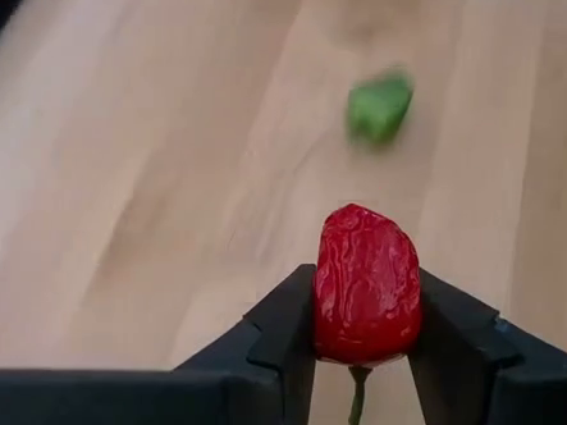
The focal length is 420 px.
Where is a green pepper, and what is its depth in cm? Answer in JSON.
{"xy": [382, 94], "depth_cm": 19.6}
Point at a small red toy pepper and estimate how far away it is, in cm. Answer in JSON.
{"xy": [366, 277], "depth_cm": 9.2}
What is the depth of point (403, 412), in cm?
17.3
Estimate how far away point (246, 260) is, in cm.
19.2
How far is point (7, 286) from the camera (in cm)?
18.6
